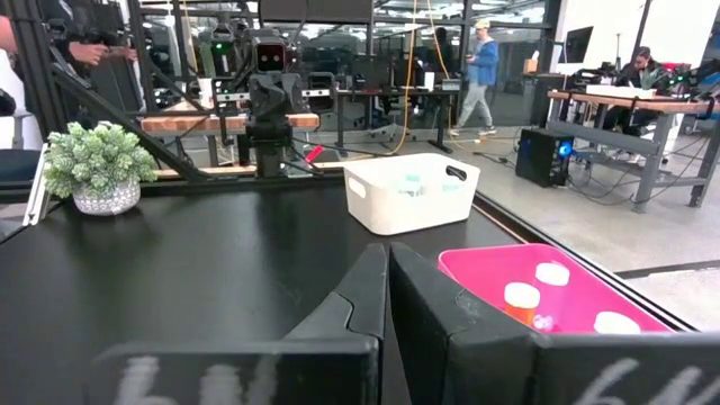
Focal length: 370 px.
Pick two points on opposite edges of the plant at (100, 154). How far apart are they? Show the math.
Real size: about 11.5 cm
Edge pixels: (100, 126), (100, 197)
Size in pixels = 197 - 126 = 71 px
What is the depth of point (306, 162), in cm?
79.6
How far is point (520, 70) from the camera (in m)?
4.822
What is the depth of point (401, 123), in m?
4.923
